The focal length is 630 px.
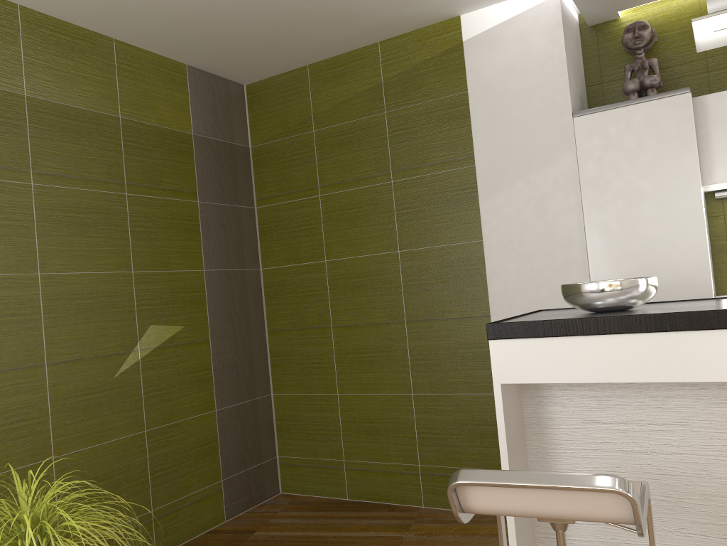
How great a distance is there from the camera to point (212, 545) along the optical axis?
3380mm

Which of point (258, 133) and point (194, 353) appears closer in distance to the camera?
point (194, 353)

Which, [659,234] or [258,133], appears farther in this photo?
[258,133]

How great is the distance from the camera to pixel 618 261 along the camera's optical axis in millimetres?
3104

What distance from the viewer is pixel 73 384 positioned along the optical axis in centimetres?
297

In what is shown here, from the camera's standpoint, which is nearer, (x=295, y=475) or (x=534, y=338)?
(x=534, y=338)

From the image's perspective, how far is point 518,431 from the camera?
2.14 metres

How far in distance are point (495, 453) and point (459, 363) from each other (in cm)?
52

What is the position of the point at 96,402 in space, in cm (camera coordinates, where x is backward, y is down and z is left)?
(-307, 63, 130)

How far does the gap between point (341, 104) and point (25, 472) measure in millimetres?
2600

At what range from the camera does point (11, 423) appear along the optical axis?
107 inches

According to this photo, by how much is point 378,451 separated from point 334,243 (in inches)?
51.2

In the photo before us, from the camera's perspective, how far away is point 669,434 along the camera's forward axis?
197 centimetres

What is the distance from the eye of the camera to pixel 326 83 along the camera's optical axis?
3948 mm

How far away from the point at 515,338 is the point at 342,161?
219 cm

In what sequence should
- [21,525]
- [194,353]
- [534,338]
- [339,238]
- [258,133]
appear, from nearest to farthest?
[21,525] < [534,338] < [194,353] < [339,238] < [258,133]

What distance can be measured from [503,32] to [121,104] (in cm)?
208

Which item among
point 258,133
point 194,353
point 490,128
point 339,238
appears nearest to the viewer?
point 490,128

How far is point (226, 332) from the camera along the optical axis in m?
3.90

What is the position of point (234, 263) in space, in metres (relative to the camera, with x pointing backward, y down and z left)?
(-4.02, -0.06, 0.82)

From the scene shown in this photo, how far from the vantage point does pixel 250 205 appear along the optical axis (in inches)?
166

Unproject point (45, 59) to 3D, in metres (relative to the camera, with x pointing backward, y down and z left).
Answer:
(-3.02, -1.02, 1.52)

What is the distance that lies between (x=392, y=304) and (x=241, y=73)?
5.86 ft
